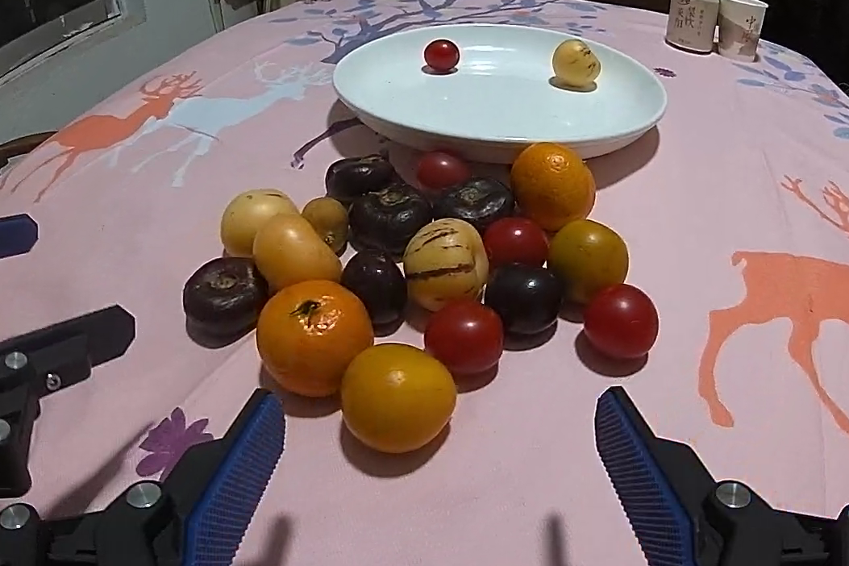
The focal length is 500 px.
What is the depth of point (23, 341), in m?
0.103
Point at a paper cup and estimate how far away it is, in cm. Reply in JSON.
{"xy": [741, 15], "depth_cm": 48.9}
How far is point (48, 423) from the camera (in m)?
0.159
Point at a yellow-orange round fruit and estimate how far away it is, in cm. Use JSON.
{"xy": [315, 325], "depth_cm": 17.0}
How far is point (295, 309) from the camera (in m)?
0.172
